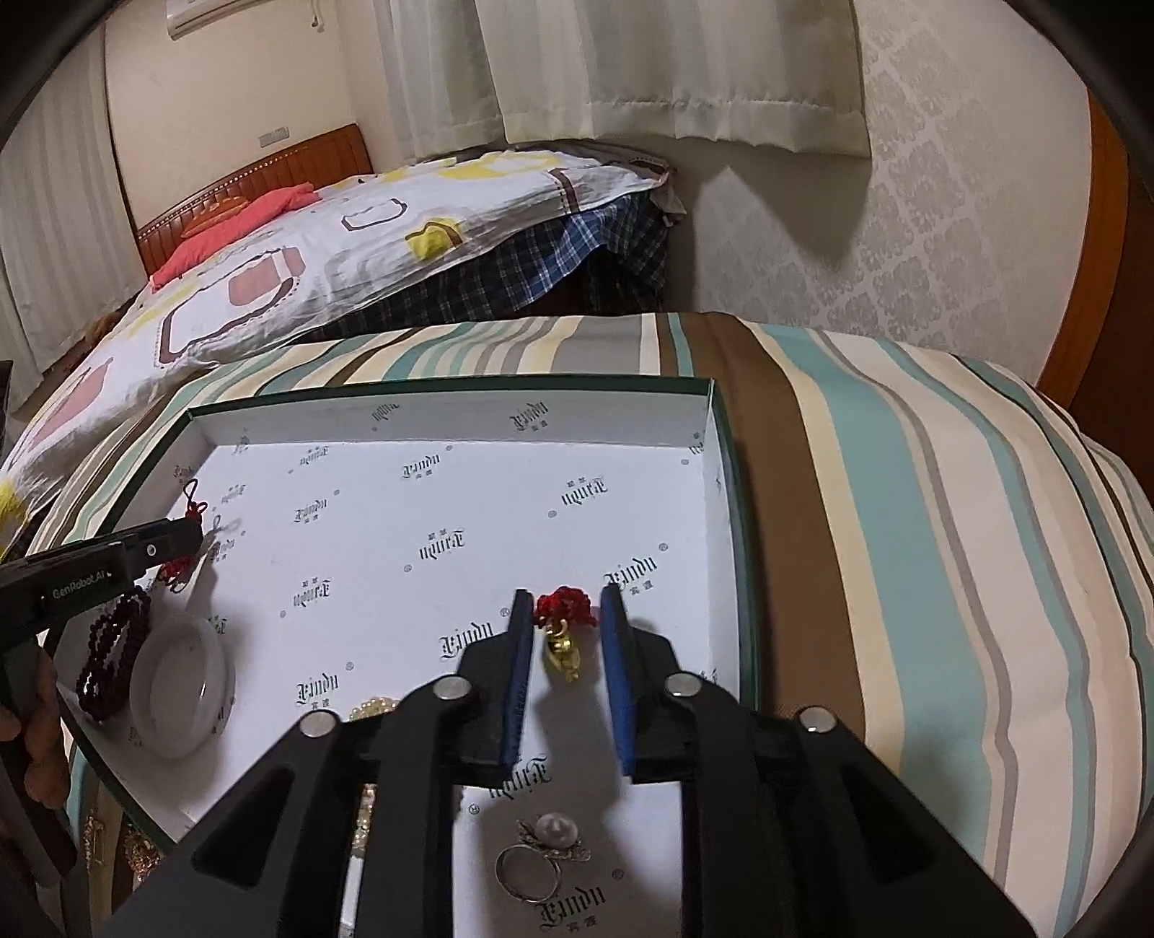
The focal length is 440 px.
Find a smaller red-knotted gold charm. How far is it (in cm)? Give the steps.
Location: (567, 607)
Opposite edges: (556, 590), (579, 664)
Apparent span = √((579 − 556)² + (664 − 590)²) = 77 px
Actual span ≈ 2.5 cm
Depth = focal length × actual span / apparent span = 440 × 2.5 / 77 = 14.3 cm
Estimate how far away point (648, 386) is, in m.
0.170
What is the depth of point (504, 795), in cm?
10.3
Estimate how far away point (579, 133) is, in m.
0.637
